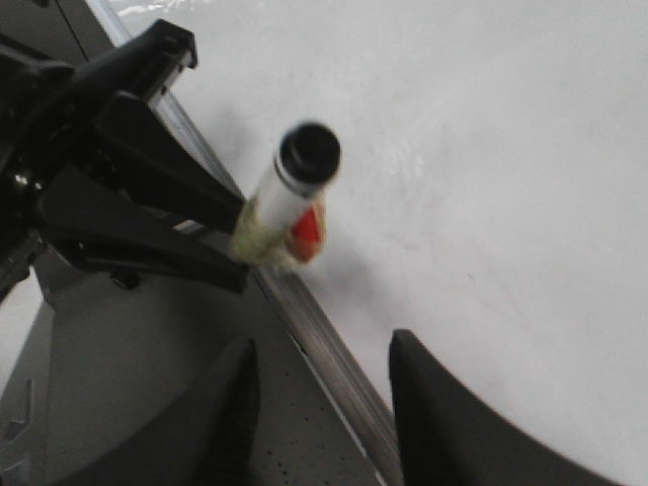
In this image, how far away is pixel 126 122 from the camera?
0.19 metres

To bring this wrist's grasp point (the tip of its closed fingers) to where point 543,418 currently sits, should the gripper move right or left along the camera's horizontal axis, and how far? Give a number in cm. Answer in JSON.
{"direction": "right", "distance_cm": 8.5}

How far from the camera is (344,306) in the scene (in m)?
0.25

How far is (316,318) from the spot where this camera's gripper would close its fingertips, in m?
0.13

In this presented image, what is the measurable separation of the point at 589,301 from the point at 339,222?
0.408 feet

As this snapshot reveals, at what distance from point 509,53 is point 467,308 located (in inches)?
4.73

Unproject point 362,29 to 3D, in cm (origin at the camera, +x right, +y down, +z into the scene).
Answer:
(2.1, -11.9, 29.3)

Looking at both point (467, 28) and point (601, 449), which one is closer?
point (601, 449)

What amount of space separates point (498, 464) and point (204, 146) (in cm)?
29.7

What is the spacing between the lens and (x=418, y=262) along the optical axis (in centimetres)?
24.2

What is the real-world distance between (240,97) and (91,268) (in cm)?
16.9

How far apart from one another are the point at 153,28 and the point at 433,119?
13.7 cm

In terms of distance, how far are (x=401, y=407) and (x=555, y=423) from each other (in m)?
0.12

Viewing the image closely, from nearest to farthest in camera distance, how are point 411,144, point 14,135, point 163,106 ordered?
point 14,135 < point 411,144 < point 163,106

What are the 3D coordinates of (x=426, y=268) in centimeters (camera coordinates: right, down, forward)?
(4.8, 1.8, 23.9)

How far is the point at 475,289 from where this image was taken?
0.736 ft

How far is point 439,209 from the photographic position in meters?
0.24

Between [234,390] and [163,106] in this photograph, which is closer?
[234,390]

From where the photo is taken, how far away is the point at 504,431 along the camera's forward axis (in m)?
0.07

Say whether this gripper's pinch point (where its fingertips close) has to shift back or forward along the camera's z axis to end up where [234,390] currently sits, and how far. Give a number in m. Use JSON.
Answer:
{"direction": "back", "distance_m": 0.026}

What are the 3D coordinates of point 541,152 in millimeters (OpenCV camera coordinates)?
(92, -35, 216)

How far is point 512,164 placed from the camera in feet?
0.73

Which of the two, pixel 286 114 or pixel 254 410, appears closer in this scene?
pixel 254 410

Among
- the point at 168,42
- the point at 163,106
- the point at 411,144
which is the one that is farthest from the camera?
the point at 163,106

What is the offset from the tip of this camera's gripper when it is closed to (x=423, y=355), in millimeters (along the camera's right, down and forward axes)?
(18, -8, -21)

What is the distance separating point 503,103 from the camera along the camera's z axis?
9.08 inches

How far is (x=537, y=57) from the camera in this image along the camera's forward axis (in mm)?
224
